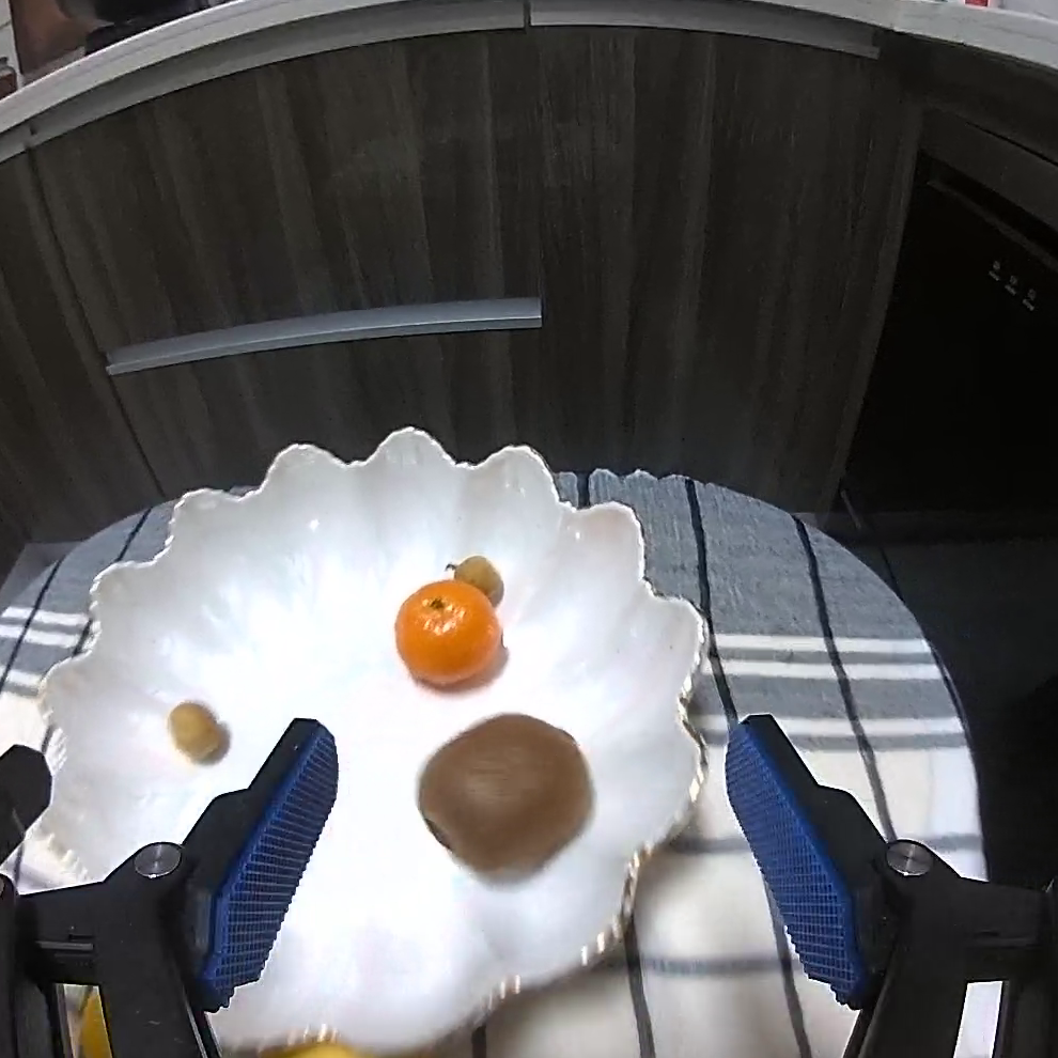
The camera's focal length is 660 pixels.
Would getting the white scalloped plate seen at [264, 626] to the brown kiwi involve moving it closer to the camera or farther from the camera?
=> closer
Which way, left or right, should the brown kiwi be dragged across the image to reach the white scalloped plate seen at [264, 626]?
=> left
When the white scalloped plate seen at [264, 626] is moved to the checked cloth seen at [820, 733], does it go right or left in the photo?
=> right
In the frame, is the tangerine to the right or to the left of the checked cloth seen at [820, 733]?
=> left
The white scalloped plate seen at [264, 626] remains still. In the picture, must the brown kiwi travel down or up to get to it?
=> up
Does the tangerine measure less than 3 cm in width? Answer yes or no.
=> No
